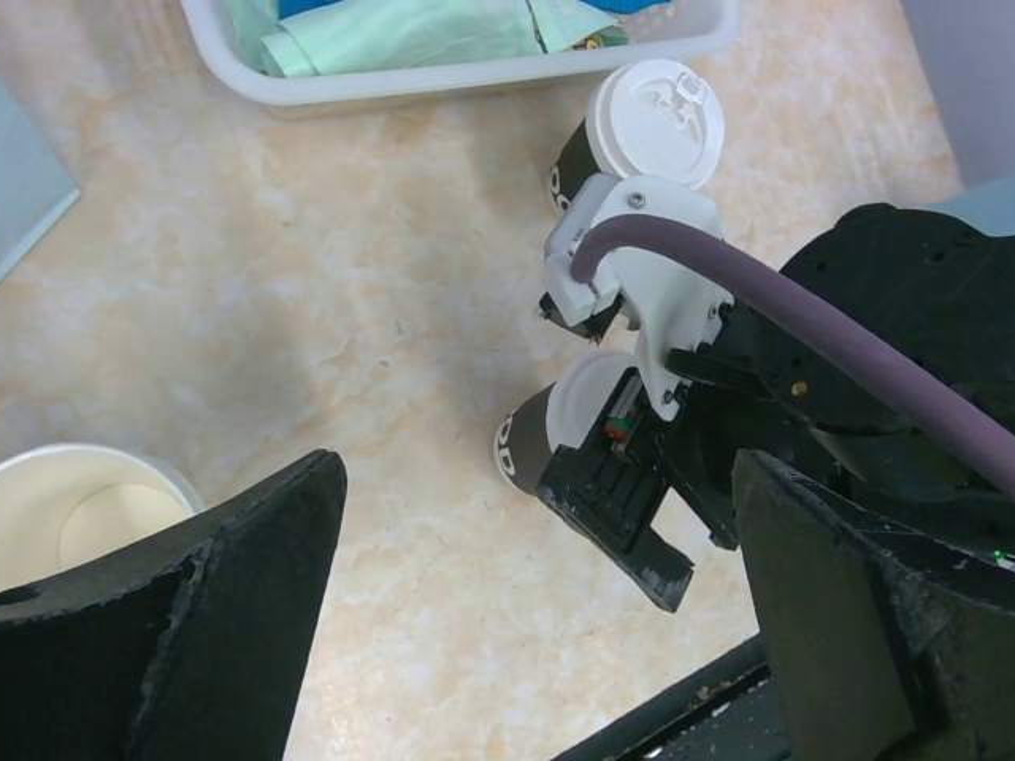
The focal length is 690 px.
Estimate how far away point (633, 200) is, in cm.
23.2
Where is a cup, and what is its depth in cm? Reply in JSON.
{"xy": [68, 500], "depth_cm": 31.8}
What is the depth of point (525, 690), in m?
0.47
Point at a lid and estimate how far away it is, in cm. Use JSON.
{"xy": [657, 119], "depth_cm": 41.5}
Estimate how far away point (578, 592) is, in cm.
48.8
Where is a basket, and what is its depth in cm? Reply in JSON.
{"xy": [662, 38], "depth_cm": 48.0}
